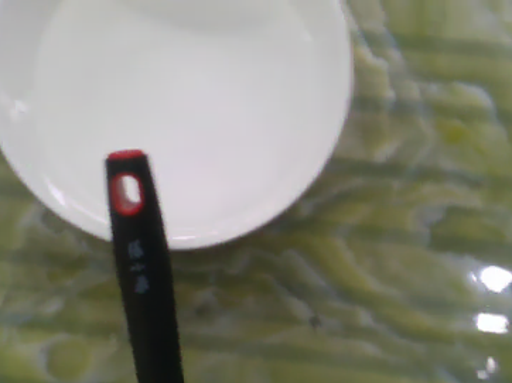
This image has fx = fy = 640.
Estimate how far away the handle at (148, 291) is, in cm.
29.4
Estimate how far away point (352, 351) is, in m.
0.394
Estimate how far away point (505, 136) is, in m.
0.394
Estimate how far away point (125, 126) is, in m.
0.377
